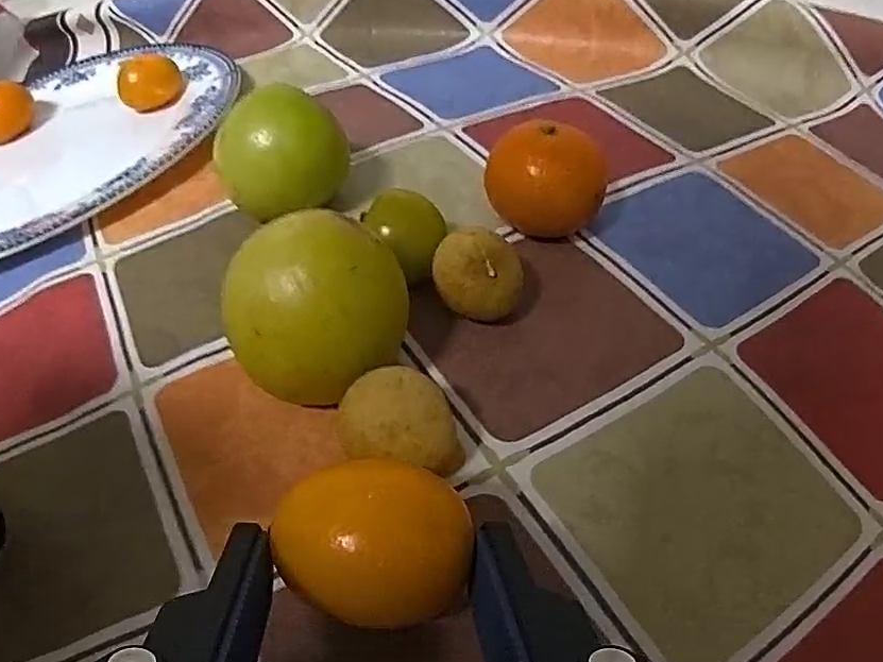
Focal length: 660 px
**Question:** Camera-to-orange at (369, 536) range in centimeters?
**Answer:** About 11.0 cm.

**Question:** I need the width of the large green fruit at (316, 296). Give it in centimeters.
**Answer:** About 4.8 cm.

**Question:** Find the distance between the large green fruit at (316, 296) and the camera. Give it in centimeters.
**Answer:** About 15.5 cm.

